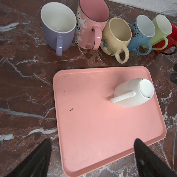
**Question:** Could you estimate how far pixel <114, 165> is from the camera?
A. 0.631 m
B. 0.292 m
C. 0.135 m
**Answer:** B

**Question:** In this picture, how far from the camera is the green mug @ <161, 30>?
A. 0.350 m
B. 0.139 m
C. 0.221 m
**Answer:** A

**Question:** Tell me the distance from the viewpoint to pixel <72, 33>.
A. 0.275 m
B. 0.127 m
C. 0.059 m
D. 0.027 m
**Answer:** A

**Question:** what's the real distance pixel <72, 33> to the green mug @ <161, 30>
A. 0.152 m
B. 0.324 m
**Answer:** B

